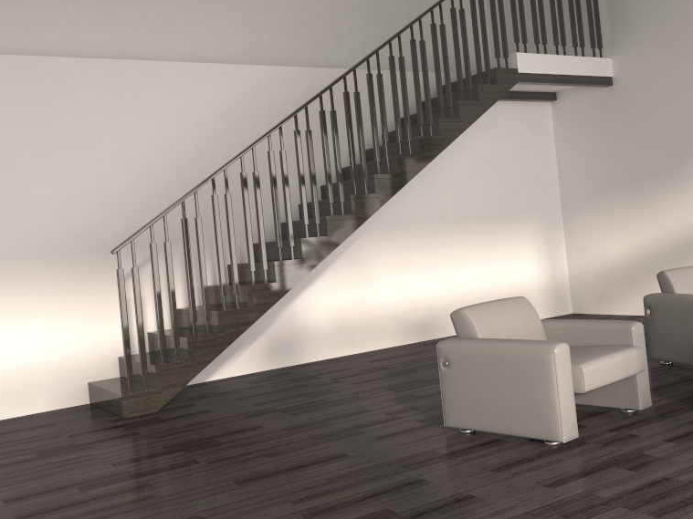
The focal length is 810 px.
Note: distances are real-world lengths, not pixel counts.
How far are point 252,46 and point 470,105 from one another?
2645 mm

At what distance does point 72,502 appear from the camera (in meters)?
4.15

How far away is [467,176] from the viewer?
933cm

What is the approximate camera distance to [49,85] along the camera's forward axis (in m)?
6.94

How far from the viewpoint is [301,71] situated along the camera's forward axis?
8.23m

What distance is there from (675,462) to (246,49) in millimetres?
6744

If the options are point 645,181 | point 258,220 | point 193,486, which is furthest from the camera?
point 645,181

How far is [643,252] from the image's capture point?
9145 millimetres

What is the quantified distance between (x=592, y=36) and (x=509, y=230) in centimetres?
243

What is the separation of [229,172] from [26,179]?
1840 mm

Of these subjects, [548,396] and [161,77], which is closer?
[548,396]

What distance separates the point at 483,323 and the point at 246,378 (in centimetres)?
330

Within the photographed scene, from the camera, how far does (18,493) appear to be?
441cm

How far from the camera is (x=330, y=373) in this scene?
7.36 meters

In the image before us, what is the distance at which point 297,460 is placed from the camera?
4508mm

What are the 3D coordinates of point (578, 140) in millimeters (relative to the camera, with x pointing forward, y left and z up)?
(9773, -2836, 1462)

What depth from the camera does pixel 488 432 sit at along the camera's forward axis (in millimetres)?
4670

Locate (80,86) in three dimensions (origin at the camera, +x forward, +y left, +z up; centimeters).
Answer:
(707, 232, 152)

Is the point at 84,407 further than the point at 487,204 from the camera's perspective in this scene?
No

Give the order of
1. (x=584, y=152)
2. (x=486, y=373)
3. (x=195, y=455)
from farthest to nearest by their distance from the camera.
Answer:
(x=584, y=152) → (x=195, y=455) → (x=486, y=373)

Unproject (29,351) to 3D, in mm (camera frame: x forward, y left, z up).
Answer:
(6809, 2622, -760)

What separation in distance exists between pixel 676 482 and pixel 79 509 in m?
2.77

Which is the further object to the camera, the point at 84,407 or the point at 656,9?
the point at 656,9
